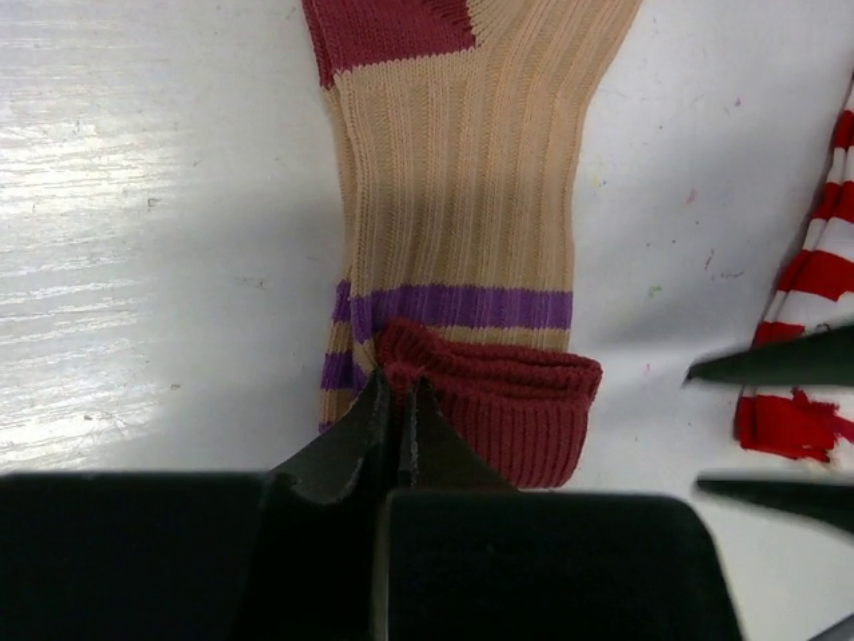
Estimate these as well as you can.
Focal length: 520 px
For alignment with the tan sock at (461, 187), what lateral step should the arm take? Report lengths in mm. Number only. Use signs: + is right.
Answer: +16
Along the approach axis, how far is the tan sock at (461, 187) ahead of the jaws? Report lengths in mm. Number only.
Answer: 47
